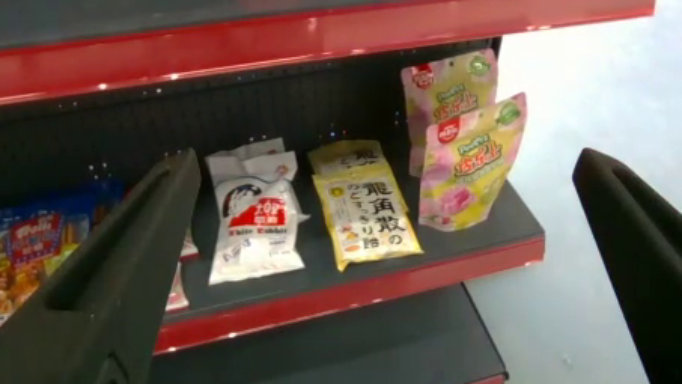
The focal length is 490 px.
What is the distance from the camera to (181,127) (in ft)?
2.751

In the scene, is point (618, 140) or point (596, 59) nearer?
point (618, 140)

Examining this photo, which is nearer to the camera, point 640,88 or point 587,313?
point 587,313

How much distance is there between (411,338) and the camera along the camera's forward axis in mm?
1143

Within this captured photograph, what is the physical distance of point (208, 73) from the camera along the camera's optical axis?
1.348 feet

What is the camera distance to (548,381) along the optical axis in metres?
1.246

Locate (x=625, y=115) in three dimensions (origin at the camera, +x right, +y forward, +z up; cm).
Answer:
(119.3, 205.2, 32.2)

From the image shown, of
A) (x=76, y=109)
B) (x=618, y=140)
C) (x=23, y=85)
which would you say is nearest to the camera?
(x=23, y=85)

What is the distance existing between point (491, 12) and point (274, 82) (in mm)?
453

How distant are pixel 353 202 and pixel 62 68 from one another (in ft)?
1.667

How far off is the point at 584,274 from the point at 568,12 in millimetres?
1209

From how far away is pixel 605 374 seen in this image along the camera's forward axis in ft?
4.139

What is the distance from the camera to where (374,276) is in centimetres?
74.1

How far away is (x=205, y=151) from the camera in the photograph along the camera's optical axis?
0.878m

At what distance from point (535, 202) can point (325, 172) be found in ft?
3.414

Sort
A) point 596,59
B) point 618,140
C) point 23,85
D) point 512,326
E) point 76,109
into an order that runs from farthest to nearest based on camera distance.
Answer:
point 596,59 → point 618,140 → point 512,326 → point 76,109 → point 23,85

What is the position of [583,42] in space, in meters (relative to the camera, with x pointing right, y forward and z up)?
(1.187, 2.392, 0.730)

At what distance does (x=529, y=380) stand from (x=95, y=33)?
4.078ft

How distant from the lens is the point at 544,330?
1.350 meters

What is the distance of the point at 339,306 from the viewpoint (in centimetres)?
74.0

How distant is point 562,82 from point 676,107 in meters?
0.471

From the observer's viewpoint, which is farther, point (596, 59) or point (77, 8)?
point (596, 59)

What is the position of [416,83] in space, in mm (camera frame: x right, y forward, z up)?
(118, 773, 170)
